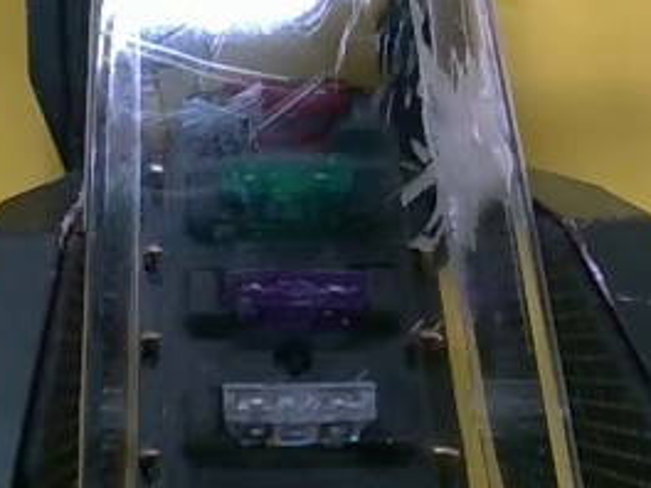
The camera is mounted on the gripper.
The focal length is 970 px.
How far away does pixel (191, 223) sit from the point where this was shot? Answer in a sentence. It's 9.2 centimetres away.
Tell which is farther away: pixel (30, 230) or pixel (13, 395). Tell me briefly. Looks like pixel (30, 230).
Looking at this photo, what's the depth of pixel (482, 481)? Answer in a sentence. It's 8.3 centimetres away.
